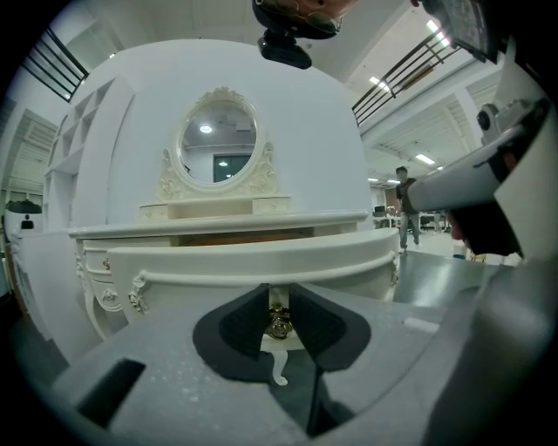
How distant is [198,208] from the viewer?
0.536m

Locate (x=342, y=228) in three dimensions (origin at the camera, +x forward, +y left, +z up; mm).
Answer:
(329, -163, -17)

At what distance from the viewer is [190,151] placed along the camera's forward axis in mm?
614

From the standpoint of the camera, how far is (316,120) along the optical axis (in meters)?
0.776

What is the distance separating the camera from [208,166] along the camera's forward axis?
2.105 feet

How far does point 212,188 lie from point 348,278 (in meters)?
0.686

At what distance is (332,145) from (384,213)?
6.942 m

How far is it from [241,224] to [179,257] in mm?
146

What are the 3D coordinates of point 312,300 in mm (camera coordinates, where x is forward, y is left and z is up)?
(82, -22, -54)

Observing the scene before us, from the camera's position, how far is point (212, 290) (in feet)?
0.381

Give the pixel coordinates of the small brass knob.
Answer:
(279,327)

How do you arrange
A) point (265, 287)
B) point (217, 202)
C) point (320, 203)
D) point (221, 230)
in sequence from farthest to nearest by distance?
point (320, 203)
point (217, 202)
point (221, 230)
point (265, 287)

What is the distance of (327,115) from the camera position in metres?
0.799

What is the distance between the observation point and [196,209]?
536 mm

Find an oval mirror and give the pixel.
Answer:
(219, 151)

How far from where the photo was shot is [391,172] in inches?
179.40

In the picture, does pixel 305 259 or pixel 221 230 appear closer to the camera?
pixel 305 259

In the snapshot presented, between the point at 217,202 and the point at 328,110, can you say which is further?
the point at 328,110

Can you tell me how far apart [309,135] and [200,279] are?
0.941m
